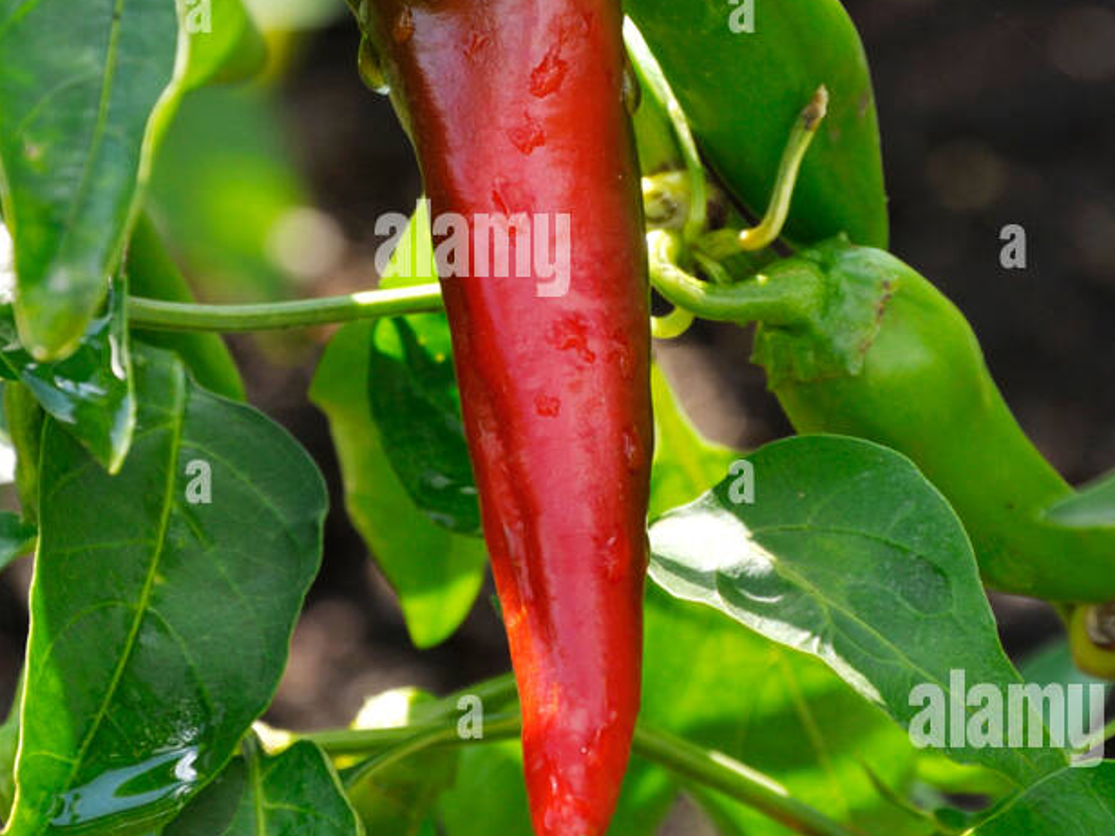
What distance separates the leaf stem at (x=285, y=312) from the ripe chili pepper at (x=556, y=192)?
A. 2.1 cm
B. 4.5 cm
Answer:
B
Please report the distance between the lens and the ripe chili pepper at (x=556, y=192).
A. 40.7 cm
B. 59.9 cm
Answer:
A
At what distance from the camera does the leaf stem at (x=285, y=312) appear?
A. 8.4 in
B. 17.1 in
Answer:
B
